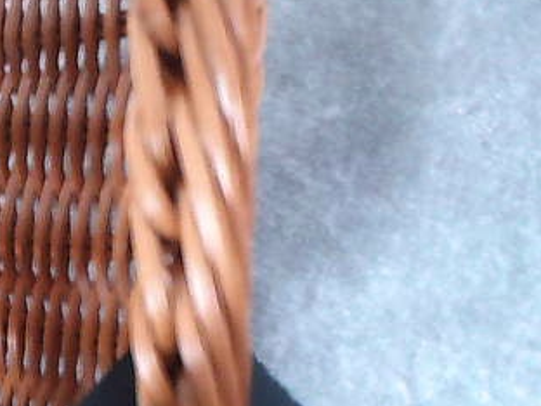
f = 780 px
From where this photo was taken, how far away is pixel (39, 103), in cm?
=> 17.9 cm.
So how far away from us is pixel (519, 247) in this picture, in cm?
=> 18.7 cm.
How far does the camera sit from pixel (529, 77), in cm?
=> 18.7 cm.
Determine whether pixel (345, 401) is positioned farther from the camera than pixel (40, 188). Yes or no?
=> Yes.
What's the depth to pixel (441, 224), in cm?
=> 19.5 cm.
